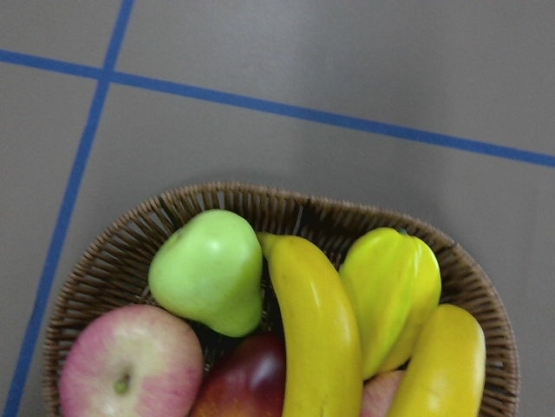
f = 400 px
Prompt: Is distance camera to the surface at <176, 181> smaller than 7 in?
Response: no

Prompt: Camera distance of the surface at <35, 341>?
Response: Its depth is about 11.8 in.

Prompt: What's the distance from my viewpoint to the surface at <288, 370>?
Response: About 9.0 in from the camera.

